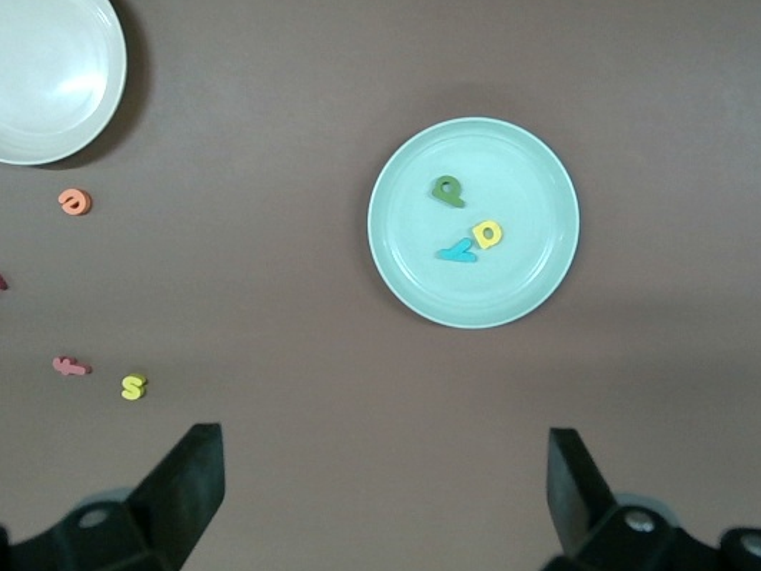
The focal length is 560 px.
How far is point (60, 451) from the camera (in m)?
0.573
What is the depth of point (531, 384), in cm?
56.1
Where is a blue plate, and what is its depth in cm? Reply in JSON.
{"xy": [514, 185], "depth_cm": 53.6}
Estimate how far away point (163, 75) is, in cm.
53.3
